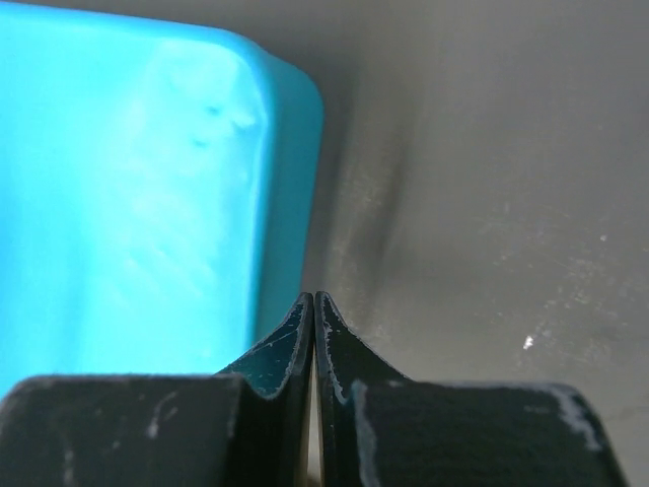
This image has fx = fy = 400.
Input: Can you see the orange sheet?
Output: No.
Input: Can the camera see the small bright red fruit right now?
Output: No.
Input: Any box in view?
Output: Yes.
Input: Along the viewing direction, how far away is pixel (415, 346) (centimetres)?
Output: Approx. 18.6 cm.
